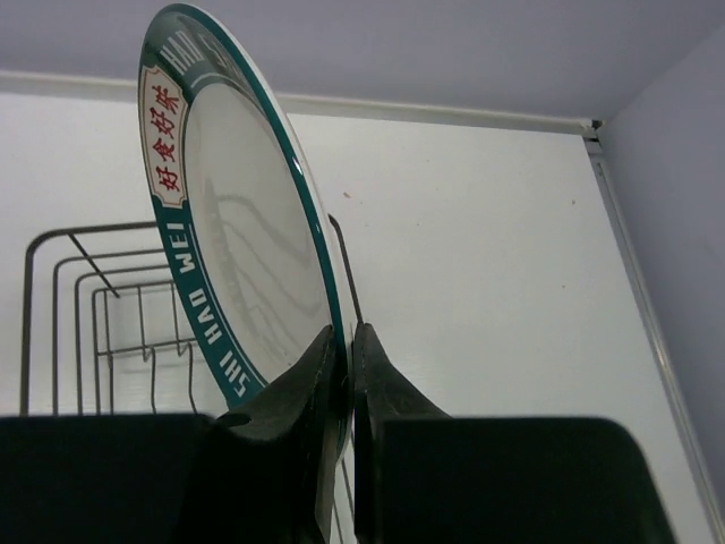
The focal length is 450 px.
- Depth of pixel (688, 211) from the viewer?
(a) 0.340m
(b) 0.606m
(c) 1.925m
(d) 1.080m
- b
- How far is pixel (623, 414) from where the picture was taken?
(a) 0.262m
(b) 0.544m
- b
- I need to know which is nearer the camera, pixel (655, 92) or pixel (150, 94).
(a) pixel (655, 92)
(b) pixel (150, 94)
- b
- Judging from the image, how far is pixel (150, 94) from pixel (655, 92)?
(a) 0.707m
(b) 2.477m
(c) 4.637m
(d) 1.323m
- a
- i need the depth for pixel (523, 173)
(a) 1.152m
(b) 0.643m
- b
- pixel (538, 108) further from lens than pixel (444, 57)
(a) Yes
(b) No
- a
